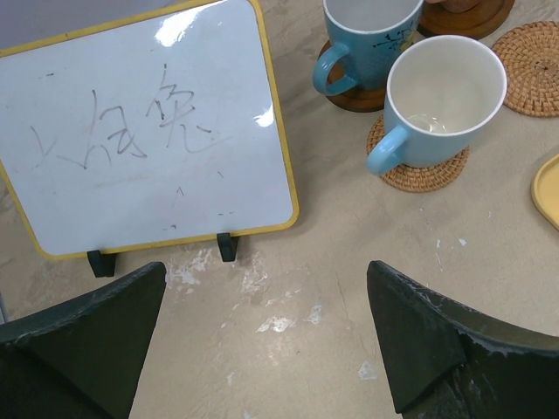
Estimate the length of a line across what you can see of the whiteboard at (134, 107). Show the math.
True size ≈ 21.1 cm
Edge pixels: (119, 21), (159, 244)
Apparent size = √((159 - 119)² + (244 - 21)²) = 227 px
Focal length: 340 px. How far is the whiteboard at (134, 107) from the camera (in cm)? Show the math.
Depth = focal length · true size / apparent size = 340 · 21.1 / 227 = 31.6 cm
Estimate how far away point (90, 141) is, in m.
0.329
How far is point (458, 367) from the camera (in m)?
0.074
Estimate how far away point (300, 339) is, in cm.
33.4
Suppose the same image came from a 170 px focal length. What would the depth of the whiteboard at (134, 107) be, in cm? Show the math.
Depth = focal length · true size / apparent size = 170 · 21.1 / 227 = 15.8 cm
